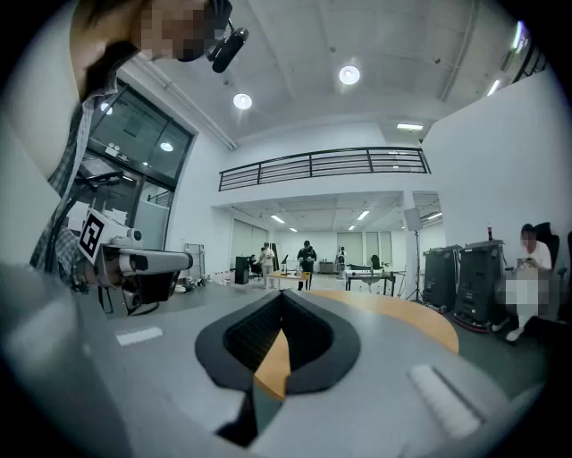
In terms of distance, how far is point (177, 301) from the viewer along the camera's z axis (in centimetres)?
176.3

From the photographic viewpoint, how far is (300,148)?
3.169 meters

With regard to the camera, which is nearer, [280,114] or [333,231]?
[280,114]

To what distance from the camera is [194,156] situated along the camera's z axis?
2937 mm

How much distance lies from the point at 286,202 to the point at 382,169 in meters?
2.450

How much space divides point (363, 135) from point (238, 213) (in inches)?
175.69

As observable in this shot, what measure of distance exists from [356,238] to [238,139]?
5.885 metres

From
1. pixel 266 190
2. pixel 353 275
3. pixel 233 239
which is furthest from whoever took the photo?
pixel 233 239

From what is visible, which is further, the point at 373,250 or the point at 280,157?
the point at 373,250

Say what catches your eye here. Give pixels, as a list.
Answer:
- desk (403, 313)

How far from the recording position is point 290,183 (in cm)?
291.9

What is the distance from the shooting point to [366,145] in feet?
8.776

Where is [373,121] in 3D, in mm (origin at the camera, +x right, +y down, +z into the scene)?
(2374, -2840, 2731)

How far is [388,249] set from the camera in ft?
16.131

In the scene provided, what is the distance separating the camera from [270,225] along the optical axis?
6.015 metres

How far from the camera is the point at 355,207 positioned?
353.9 cm

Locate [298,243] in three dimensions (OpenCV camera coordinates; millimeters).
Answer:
(542, 773, 5790)

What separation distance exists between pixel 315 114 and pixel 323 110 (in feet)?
0.755
